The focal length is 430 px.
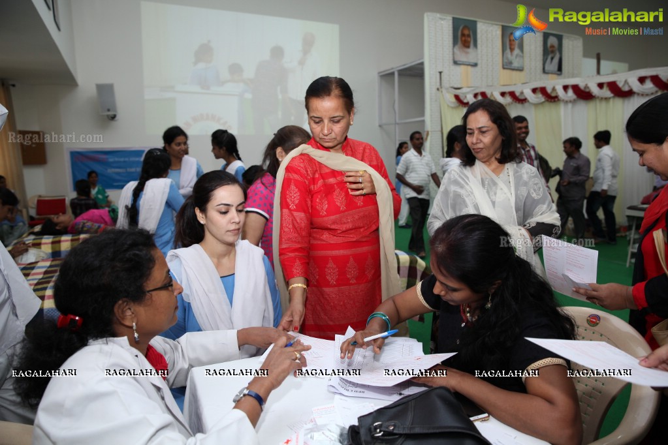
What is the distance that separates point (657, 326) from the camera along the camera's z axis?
144cm

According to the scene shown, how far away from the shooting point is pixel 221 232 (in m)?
1.83

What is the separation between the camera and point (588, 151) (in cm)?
756

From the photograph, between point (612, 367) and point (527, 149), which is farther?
point (527, 149)

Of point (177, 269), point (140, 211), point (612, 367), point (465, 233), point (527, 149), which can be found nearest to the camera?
point (612, 367)

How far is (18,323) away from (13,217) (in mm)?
2861

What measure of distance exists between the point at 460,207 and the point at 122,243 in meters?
1.45

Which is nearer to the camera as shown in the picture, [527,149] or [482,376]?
[482,376]

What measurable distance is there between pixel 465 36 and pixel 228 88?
4.51m

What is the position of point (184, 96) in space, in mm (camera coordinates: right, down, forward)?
(-2532, -2139, 7281)

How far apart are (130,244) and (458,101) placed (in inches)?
289

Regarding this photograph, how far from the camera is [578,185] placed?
21.0ft

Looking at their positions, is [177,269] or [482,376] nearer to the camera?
[482,376]

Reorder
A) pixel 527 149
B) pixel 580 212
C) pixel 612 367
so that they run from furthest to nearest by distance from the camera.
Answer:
pixel 580 212 → pixel 527 149 → pixel 612 367

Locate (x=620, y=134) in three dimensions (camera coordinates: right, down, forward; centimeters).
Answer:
(469, -144, 705)

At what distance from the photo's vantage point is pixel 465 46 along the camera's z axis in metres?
8.12

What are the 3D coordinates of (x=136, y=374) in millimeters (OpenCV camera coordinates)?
(-461, 355, 1006)

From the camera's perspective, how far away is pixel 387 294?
6.41 ft

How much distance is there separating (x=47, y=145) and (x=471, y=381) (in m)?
7.87

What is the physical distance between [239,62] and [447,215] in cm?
665

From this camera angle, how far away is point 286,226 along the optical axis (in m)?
1.76

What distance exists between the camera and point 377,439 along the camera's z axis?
35.0 inches

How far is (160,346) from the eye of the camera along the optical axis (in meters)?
1.40
